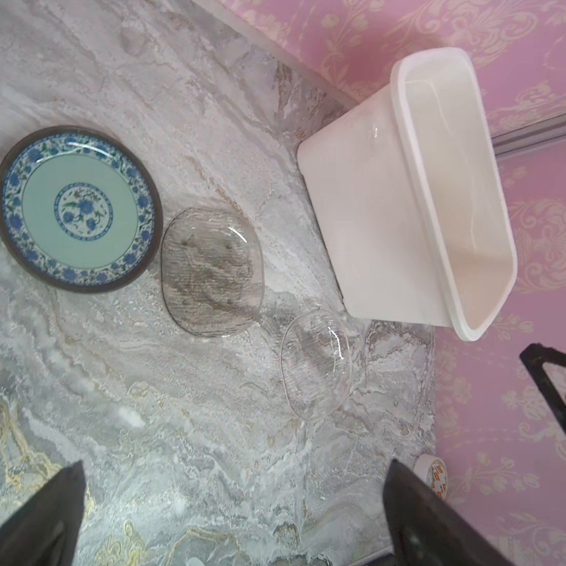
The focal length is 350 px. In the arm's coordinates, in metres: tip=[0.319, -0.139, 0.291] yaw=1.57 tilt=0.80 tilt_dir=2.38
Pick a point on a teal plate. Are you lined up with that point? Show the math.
Teal plate: at (78, 209)
Spot straight below the gripper: (53, 366)
Error right in the image ≈ 0.017 m
Error up in the image ≈ 0.140 m
Image right, in the arm's axes = (cos(yaw), sin(yaw)) = (cos(1.57), sin(1.57)) = (0.001, 1.000)
Image up, in the arm's axes = (-sin(yaw), cos(yaw)) = (-1.000, 0.001)
Move = error right × image right + error up × image up = 0.017 × (0.001, 1.000) + 0.140 × (-1.000, 0.001) = (-0.140, 0.017) m
Goal = tip + move = (0.319, -0.139) + (-0.140, 0.017) = (0.179, -0.122) m
Distance to move = √((-0.140)² + 0.017²) = 0.141 m
Lined up (within 0.02 m)? 0.141 ≥ 0.02, so no
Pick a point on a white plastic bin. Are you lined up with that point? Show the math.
White plastic bin: at (400, 169)
Spot straight below the gripper: (53, 366)
Error right in the image ≈ 0.328 m
Error up in the image ≈ 0.198 m
Image right, in the arm's axes = (cos(yaw), sin(yaw)) = (cos(1.57), sin(1.57)) = (0.001, 1.000)
Image up, in the arm's axes = (-sin(yaw), cos(yaw)) = (-1.000, 0.001)
Move = error right × image right + error up × image up = 0.328 × (0.001, 1.000) + 0.198 × (-1.000, 0.001) = (-0.198, 0.328) m
Goal = tip + move = (0.319, -0.139) + (-0.198, 0.328) = (0.121, 0.189) m
Distance to move = √((-0.198)² + 0.328²) = 0.383 m
Lined up (within 0.02 m)? 0.383 ≥ 0.02, so no
